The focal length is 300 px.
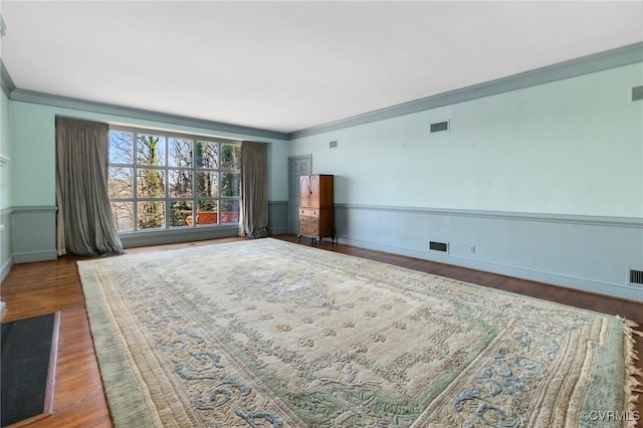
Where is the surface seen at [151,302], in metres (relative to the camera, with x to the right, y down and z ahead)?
(-1.74, 0.91, 3.11)

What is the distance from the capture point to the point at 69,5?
256 cm

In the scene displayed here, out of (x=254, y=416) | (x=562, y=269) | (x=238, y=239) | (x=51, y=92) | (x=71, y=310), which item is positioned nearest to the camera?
(x=254, y=416)

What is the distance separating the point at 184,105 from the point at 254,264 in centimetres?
325

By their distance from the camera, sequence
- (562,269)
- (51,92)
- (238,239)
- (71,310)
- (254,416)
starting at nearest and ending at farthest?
(254,416)
(71,310)
(562,269)
(51,92)
(238,239)

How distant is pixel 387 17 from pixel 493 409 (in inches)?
119

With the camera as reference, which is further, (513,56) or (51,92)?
(51,92)

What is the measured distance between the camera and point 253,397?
5.61 feet

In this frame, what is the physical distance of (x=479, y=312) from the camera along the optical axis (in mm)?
2881

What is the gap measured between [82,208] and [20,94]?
195 cm

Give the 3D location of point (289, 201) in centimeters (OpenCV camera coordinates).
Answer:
(-88, -35, 843)

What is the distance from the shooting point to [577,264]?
12.1ft

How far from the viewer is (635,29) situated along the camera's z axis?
2922 millimetres

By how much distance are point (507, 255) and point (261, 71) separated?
4.20m

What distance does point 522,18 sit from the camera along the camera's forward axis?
2729mm

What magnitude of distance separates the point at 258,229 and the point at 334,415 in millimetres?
6497

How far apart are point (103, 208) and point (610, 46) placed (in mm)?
7687

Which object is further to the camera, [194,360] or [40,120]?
[40,120]

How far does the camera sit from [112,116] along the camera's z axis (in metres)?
5.59

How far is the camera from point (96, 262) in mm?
4801

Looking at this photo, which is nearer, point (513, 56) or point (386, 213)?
point (513, 56)

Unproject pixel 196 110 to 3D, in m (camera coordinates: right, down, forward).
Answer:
(-2.40, -1.99, 5.83)

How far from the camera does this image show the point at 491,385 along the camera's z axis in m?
1.82
